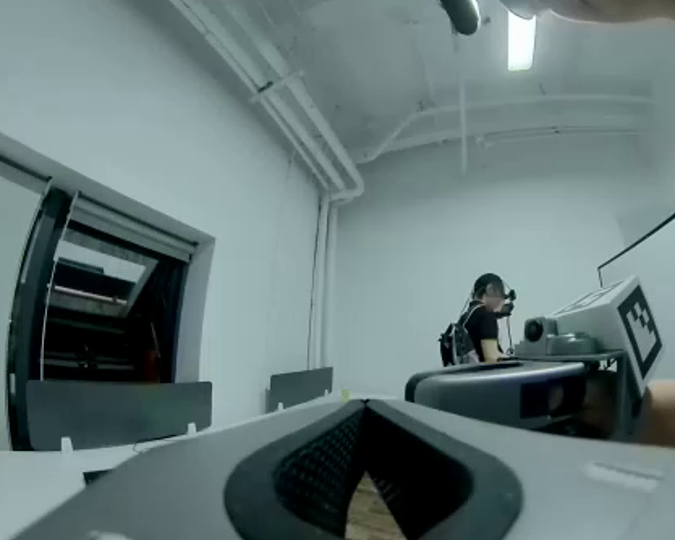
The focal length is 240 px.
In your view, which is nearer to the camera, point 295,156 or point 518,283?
point 518,283

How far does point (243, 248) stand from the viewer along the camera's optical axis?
154.2 cm

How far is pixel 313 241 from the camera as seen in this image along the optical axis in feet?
7.72

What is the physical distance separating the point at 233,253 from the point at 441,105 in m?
2.41

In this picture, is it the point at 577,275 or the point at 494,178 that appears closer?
the point at 577,275

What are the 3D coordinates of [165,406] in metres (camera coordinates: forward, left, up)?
(0.875, 0.762, -0.577)

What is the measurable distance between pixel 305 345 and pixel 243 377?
0.74m

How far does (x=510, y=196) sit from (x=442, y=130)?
40.09 inches

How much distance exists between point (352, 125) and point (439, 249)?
1.73 meters

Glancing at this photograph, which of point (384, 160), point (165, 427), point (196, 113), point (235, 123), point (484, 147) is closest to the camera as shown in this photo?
point (165, 427)

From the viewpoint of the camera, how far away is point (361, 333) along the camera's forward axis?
2235 mm

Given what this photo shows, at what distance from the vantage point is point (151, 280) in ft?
4.47

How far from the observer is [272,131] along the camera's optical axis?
190.2cm

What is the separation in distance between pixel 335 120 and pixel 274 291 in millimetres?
2028

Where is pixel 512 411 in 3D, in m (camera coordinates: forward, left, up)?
(0.105, -0.098, -0.081)

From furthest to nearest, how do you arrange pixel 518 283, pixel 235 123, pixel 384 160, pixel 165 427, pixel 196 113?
pixel 384 160 > pixel 518 283 > pixel 235 123 > pixel 196 113 > pixel 165 427

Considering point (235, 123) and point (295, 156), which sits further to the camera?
point (295, 156)

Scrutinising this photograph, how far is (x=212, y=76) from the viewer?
52.16 inches

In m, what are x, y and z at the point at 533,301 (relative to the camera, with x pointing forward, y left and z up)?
(1.688, -1.664, -0.257)

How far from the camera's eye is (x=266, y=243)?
5.756 ft

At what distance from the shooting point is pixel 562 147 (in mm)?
1875

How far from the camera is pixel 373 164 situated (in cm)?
277.1

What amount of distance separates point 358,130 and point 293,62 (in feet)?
3.41
